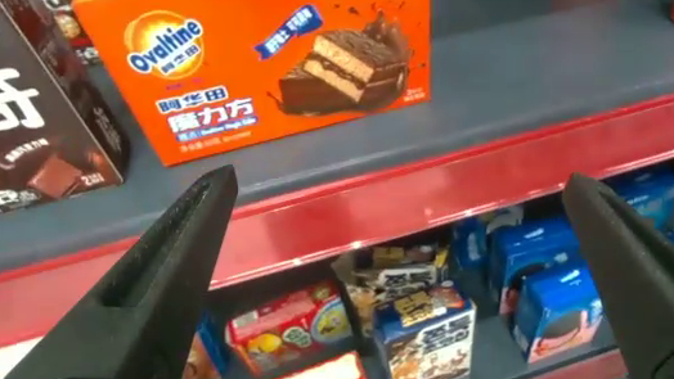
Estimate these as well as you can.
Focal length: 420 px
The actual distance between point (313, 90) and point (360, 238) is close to 9.2 centimeters.
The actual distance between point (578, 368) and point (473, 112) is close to 47.5 centimeters.
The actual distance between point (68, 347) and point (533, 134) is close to 23.6 centimeters.
